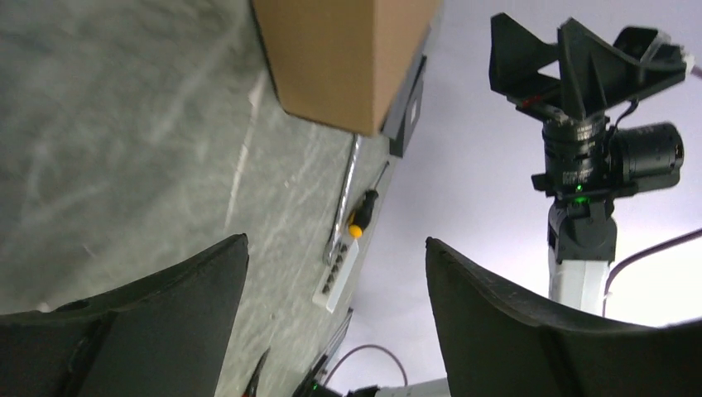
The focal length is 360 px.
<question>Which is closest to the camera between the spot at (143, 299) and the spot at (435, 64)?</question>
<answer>spot at (143, 299)</answer>
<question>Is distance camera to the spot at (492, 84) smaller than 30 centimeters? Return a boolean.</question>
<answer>false</answer>
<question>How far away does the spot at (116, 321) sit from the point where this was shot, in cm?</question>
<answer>6.5</answer>
